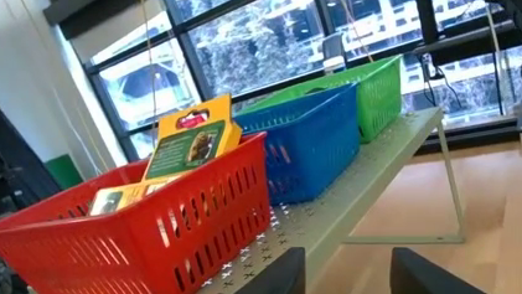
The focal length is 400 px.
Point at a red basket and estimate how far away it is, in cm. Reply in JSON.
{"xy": [137, 256], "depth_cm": 17.7}
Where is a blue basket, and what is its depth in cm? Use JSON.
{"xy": [310, 125], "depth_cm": 26.0}
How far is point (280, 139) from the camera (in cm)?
25.1
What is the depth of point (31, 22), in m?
3.69
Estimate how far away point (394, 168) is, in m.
0.30
